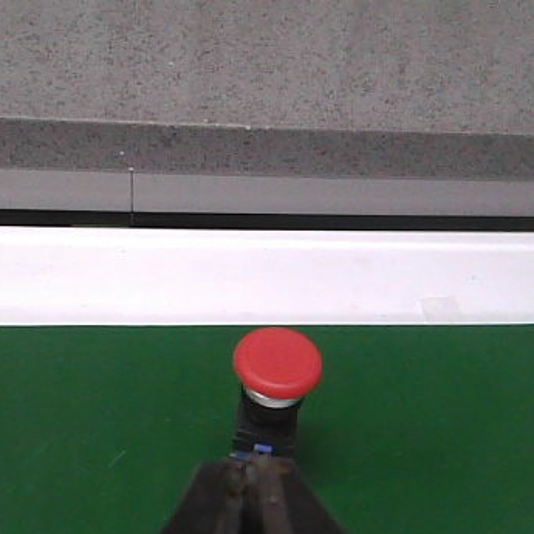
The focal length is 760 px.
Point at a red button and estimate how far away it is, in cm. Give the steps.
Position in the image: (277, 362)
Endpoints: (234, 362), (321, 362)
Span in pixels = 321 - 234 = 87 px
Actual span ≈ 3.9 cm
Depth = focal length × actual span / span in pixels = 760 × 3.9 / 87 = 34.1 cm
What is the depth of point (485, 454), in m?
0.390
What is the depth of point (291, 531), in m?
0.087
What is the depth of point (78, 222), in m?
0.583
